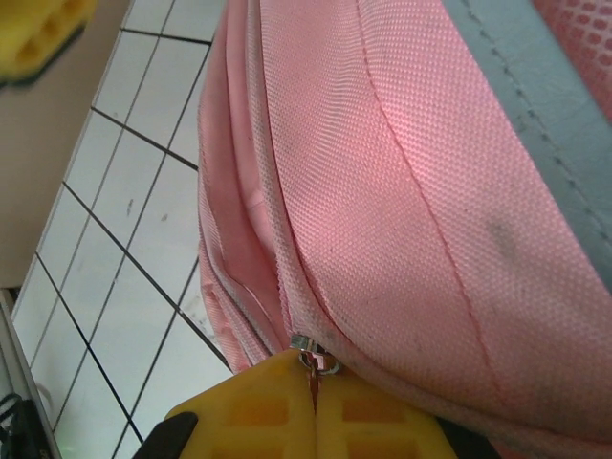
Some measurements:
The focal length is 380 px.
Pixel 140,166 appears at a camera distance of 360 millimeters.
Between pixel 120,382 and pixel 35,190, the one lying at greater depth is pixel 35,190.
Seen from the camera, pixel 183,149 lies at a depth of 321 millimeters.
Pixel 140,166 and pixel 94,439 are 246 millimeters apart.
The camera is separated from pixel 173,383 by 273 millimeters.
Measured in 3D, the distance from pixel 173,383 to pixel 183,149 is 187 millimeters.
